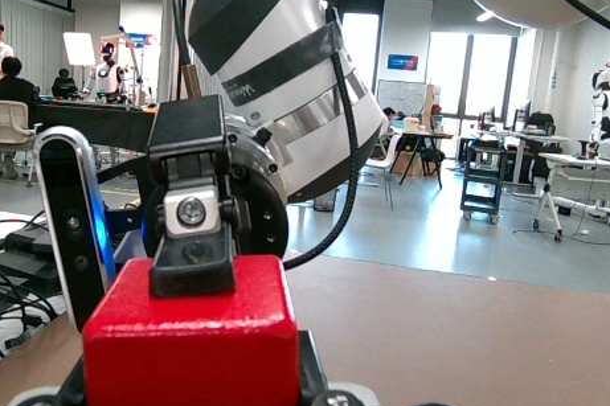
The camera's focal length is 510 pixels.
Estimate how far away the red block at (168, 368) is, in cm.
11.3
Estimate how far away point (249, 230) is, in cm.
27.4
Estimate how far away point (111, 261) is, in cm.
28.1
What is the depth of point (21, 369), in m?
0.71
